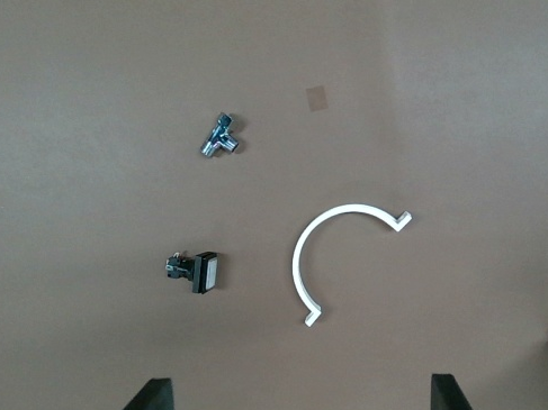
The approach depth from the fingertips to the white curved clip is about 40.4 cm.
The approach depth from the fingertips to the small metal fitting @ (x=219, y=139) is about 39.9 cm.
The horizontal and vertical correction to target the white curved clip is 9.4 cm to the right and 2.2 cm up.
The horizontal and vertical correction to target the small metal fitting @ (x=219, y=139) is 13.2 cm to the left and 13.0 cm up.
